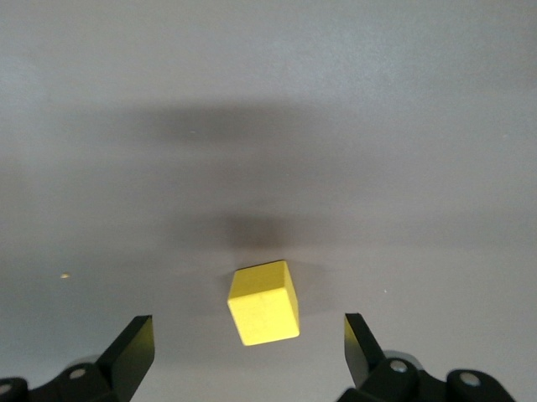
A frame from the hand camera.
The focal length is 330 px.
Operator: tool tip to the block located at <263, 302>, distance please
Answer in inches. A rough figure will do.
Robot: 4
